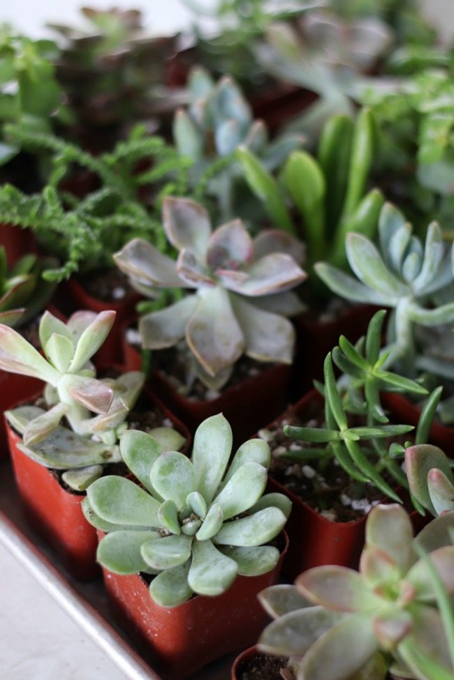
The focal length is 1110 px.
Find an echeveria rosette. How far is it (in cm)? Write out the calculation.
Position in the image: (189, 514)
Opposite edges: (94, 525), (288, 500)
Span in the image = √((288 - 94)² + (525 - 500)²) = 196 px
Actual span ≈ 5.8 cm
Distance from the camera = focal length × actual span / span in the image = 1110 × 5.8 / 196 = 32.8 cm
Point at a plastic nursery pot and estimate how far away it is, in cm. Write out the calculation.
Position in the image: (64, 502)
Opposite edges: (52, 547), (145, 389)
Span in the image = √((145 - 52)² + (547 - 389)²) = 183 px
Actual span ≈ 6.2 cm
Distance from the camera = focal length × actual span / span in the image = 1110 × 6.2 / 183 = 37.6 cm
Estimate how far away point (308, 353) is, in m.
0.457
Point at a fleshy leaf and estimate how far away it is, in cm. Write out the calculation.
Position in the image: (211, 454)
Opposite edges: (207, 504), (217, 413)
Span in the image = √((217 - 207)² + (504 - 413)²) = 92 px
Actual span ≈ 2.8 cm
Distance from the camera = focal length × actual span / span in the image = 1110 × 2.8 / 92 = 33.8 cm
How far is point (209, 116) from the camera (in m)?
0.470
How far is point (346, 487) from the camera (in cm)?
37.6
